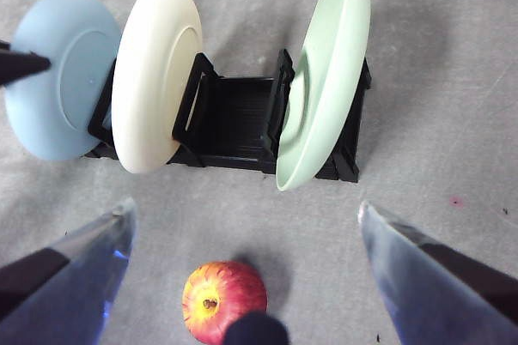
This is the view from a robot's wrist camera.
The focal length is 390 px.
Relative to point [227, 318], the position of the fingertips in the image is higher.
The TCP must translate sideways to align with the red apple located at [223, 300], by 2.1 centimeters to the left.
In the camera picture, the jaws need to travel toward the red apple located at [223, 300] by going down.
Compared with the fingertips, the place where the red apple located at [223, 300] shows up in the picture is lower.
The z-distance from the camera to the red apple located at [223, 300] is 32.1 centimeters.
